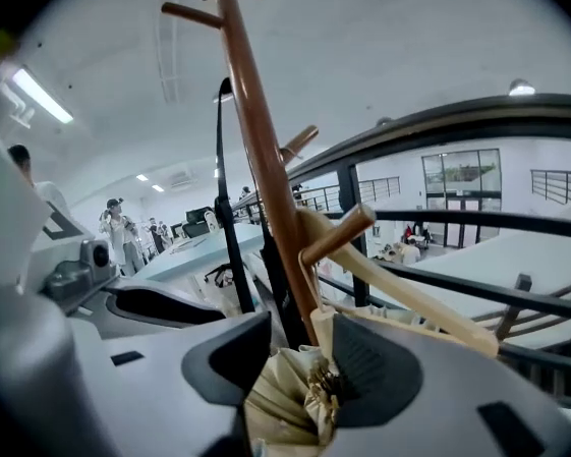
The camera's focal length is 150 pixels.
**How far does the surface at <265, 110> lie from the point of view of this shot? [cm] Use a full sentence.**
The range from the camera to the surface at <265, 110> is 12.5 cm.

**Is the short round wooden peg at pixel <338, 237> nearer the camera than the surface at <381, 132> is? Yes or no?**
yes

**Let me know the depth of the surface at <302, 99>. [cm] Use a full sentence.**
The surface at <302, 99> sits 268.8 cm from the camera.

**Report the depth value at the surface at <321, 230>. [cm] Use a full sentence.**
From where the picture was taken, the surface at <321, 230> is about 14.4 cm away.

